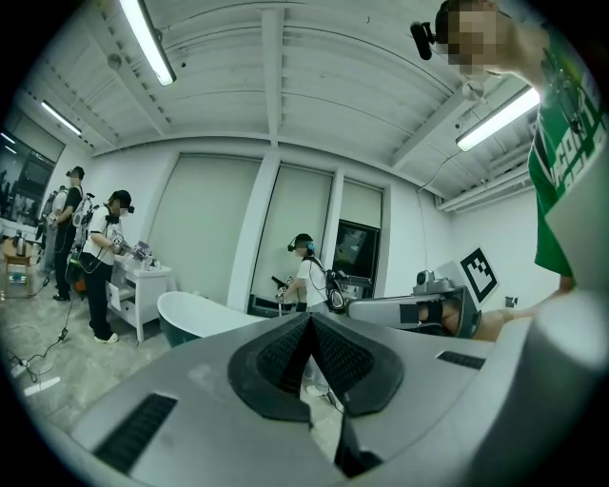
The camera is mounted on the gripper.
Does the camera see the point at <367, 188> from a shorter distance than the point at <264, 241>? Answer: Nope.
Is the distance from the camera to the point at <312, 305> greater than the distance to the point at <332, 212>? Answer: Nope.
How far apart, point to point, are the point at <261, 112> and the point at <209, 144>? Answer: About 3.0 feet.
